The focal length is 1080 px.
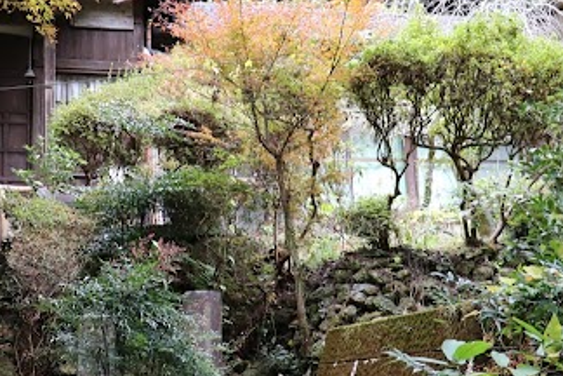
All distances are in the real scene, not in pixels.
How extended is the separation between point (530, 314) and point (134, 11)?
1217 cm

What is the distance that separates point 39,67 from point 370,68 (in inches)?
253

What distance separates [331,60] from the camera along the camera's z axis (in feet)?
38.4

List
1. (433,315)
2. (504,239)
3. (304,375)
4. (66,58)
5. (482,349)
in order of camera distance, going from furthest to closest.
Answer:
(66,58)
(304,375)
(504,239)
(433,315)
(482,349)

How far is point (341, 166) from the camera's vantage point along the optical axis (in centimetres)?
1361

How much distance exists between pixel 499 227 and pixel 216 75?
362cm

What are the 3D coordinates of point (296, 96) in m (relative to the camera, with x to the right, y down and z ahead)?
(0.16, -0.99, 11.63)

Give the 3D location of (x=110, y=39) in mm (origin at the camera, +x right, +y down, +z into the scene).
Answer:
(-2623, -2276, 16310)

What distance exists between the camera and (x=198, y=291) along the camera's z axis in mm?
11337

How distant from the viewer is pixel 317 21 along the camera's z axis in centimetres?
1176

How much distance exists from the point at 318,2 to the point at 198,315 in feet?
12.3

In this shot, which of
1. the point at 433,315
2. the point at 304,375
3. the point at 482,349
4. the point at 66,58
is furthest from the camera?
the point at 66,58

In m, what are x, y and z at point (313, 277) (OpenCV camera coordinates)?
(0.36, 1.02, 12.46)

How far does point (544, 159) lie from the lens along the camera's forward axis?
7403mm

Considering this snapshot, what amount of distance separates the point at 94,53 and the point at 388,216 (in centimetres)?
607

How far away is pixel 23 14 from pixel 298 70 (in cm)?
588

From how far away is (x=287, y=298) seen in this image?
40.5ft

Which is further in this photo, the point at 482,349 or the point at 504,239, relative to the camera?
the point at 504,239

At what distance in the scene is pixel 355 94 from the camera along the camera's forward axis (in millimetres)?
12031

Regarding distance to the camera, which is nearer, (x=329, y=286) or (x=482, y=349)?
(x=482, y=349)

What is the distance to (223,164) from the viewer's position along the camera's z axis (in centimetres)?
1257

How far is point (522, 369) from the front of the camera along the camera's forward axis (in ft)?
11.1
